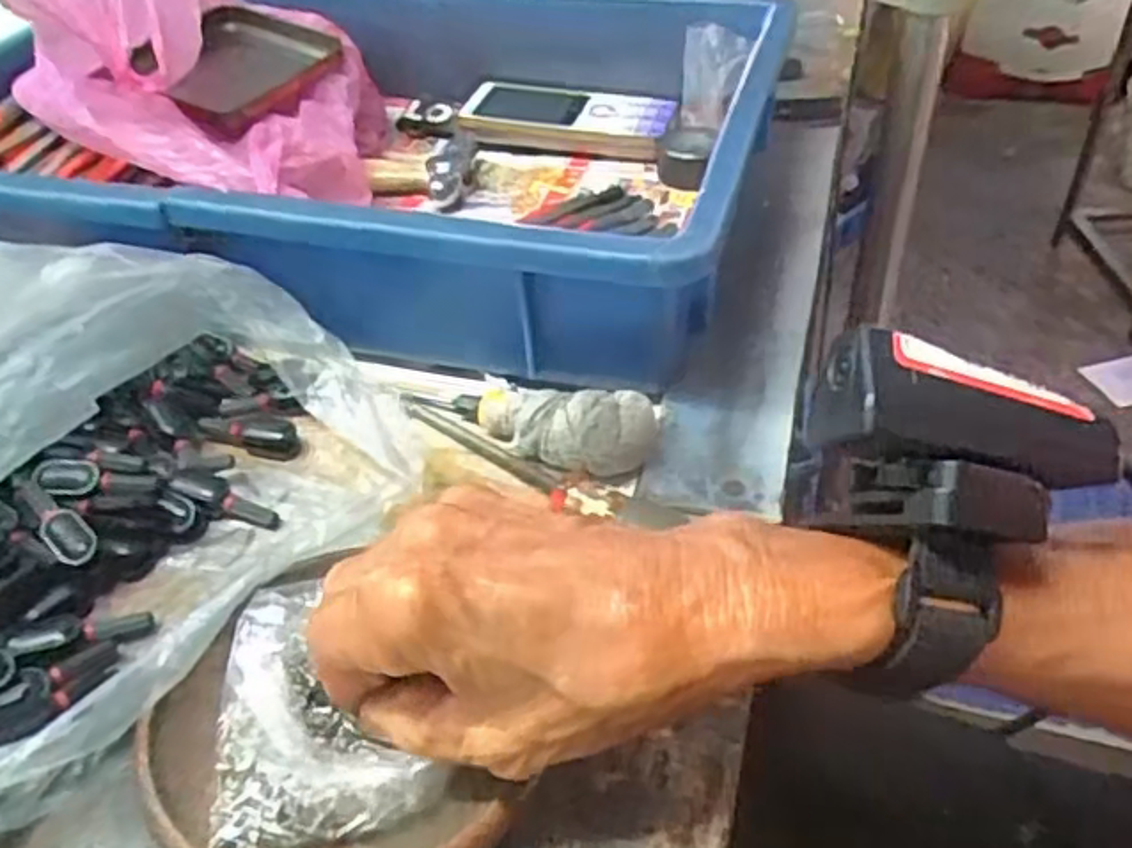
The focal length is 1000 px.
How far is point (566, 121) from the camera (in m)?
0.57
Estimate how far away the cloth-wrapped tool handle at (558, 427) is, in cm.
37.1
